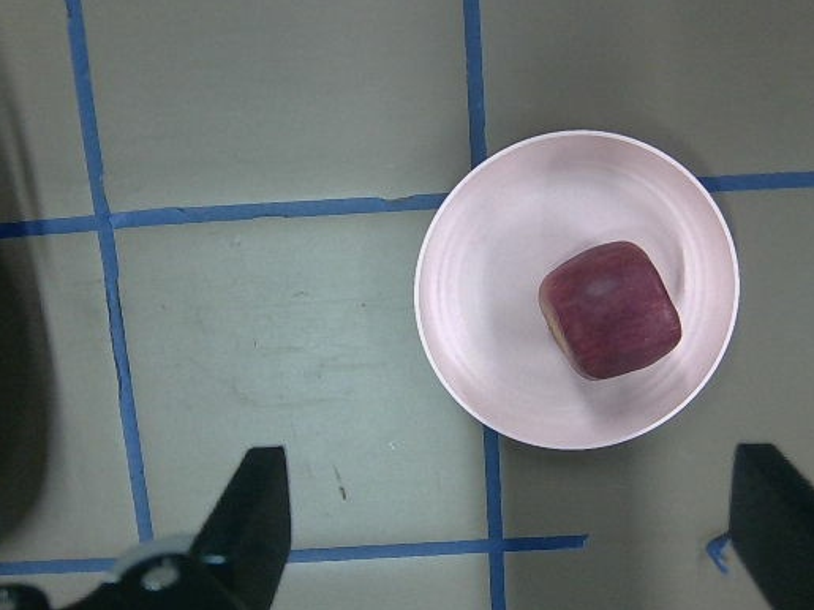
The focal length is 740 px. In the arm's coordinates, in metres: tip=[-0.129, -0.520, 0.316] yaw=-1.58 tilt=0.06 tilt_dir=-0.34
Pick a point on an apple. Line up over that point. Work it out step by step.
Apple: at (609, 312)
Going straight down, the gripper lands at: (476, 272)
Error right in the picture ≈ 0.069 m
Error up in the picture ≈ -0.012 m
Picture right, in the arm's axes = (cos(yaw), sin(yaw)) = (cos(-1.58), sin(-1.58)) = (-0.009, -1.000)
Picture up, in the arm's axes = (-sin(yaw), cos(yaw)) = (1.000, -0.009)
Move = error right · picture right + error up · picture up = 0.069 · (-0.009, -1.000) + (-0.012) · (1.000, -0.009) = (-0.013, -0.069) m
New position = tip + move = (-0.129, -0.520) + (-0.013, -0.069) = (-0.142, -0.589) m
Distance to move = √((-0.013)² + (-0.069)²) = 0.070 m
Lined up before the move (within 0.02 m)? 0.070 ≥ 0.02, so no
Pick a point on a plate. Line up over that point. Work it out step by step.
Plate: at (560, 193)
Going straight down, the gripper lands at: (476, 272)
Error right in the picture ≈ 0.053 m
Error up in the picture ≈ 0.048 m
Picture right, in the arm's axes = (cos(yaw), sin(yaw)) = (cos(-1.58), sin(-1.58)) = (-0.009, -1.000)
Picture up, in the arm's axes = (-sin(yaw), cos(yaw)) = (1.000, -0.009)
Move = error right · picture right + error up · picture up = 0.053 · (-0.009, -1.000) + 0.048 · (1.000, -0.009) = (0.048, -0.053) m
New position = tip + move = (-0.129, -0.520) + (0.048, -0.053) = (-0.081, -0.573) m
Distance to move = √(0.048² + (-0.053)²) = 0.072 m
Lined up before the move (within 0.02 m)? 0.072 ≥ 0.02, so no
